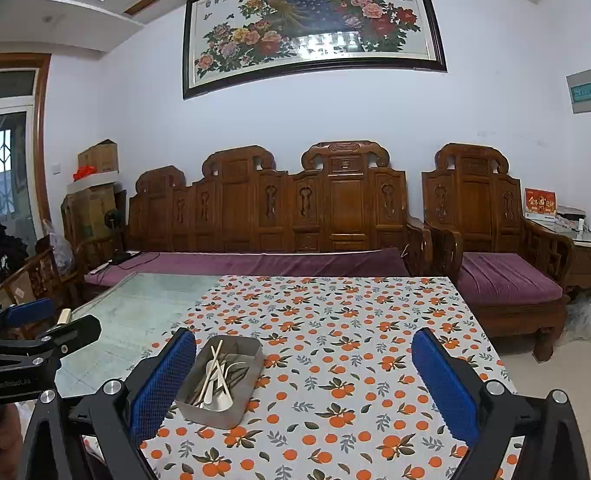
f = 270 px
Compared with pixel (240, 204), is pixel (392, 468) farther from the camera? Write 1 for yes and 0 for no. 0
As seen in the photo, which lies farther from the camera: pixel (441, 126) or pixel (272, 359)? pixel (441, 126)
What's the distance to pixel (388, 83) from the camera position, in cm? ~137 centimeters
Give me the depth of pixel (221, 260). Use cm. ~156 centimeters
